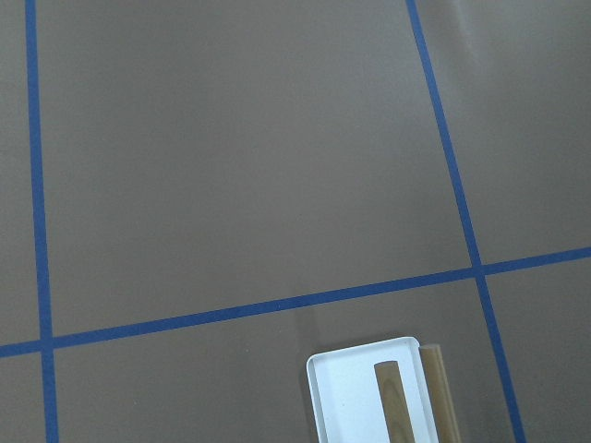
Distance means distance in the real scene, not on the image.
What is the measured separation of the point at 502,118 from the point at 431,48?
0.108m

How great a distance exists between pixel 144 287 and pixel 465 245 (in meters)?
0.309

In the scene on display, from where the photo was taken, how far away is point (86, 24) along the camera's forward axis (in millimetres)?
433

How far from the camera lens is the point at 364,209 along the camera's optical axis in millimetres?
422

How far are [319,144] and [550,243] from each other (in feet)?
0.839

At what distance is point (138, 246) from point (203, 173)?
0.090 meters

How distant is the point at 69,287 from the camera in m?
0.379

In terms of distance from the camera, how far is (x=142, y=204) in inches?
15.77

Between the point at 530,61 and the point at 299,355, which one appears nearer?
the point at 299,355

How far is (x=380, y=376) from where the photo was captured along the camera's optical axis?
26.0 cm

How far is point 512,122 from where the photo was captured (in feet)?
1.510

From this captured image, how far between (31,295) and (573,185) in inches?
21.24

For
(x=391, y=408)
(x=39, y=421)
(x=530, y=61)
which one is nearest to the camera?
(x=391, y=408)

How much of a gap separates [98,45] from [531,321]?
0.507 meters

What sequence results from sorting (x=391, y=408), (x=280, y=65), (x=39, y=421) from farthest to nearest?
(x=280, y=65), (x=39, y=421), (x=391, y=408)

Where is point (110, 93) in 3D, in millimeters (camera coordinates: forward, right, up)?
(420, -181, 128)

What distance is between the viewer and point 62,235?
0.387 metres

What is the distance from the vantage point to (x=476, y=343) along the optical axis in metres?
0.406

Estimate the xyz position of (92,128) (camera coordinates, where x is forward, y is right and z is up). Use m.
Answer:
(0.411, -0.194, 0.091)

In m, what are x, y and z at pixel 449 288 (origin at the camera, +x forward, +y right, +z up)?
(0.415, 0.148, -0.062)

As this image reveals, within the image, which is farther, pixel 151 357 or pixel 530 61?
pixel 530 61

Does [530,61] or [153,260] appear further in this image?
[530,61]

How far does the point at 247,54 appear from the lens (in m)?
0.444
